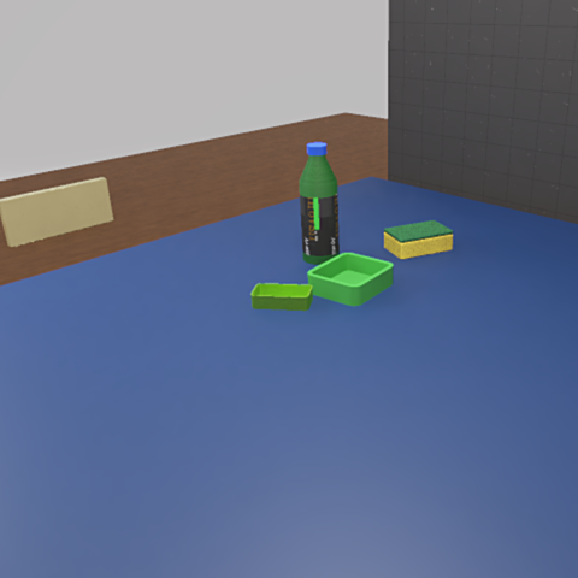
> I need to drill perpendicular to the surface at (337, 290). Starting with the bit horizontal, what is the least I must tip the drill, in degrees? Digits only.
1
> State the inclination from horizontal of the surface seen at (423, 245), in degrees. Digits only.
89
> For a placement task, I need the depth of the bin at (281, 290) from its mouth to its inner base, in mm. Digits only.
19
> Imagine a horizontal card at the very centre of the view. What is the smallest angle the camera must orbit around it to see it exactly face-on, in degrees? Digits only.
66
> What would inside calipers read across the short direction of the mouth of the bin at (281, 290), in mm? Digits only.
39
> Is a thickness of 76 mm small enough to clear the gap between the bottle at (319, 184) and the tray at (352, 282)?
Nope
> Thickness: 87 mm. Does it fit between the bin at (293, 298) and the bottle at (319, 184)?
Yep
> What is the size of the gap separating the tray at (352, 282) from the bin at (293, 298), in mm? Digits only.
11
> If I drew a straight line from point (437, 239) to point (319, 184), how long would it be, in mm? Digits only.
222
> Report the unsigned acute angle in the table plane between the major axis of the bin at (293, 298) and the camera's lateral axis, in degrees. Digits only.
12
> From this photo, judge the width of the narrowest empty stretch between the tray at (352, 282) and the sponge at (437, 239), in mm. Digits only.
80
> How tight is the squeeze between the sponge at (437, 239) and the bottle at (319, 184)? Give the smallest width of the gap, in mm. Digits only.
82
